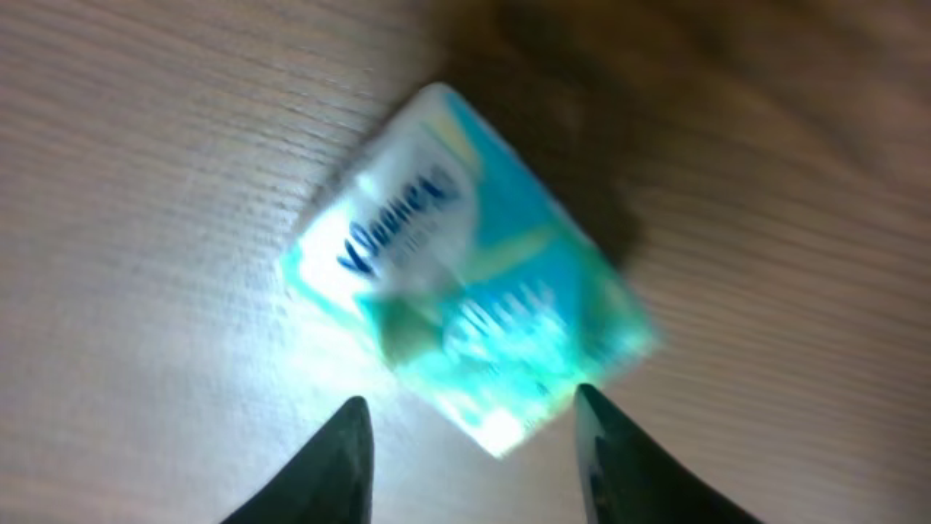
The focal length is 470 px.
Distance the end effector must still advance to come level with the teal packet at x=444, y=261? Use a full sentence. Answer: The forward distance from the fingertips along the tool axis to the teal packet at x=444, y=261 is 2.0 centimeters.
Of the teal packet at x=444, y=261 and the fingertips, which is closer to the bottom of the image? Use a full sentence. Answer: The fingertips are nearer the bottom of the image than the teal packet at x=444, y=261.
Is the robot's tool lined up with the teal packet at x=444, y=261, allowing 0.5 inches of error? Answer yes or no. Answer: No.
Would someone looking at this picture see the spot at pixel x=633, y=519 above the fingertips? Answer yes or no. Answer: No.
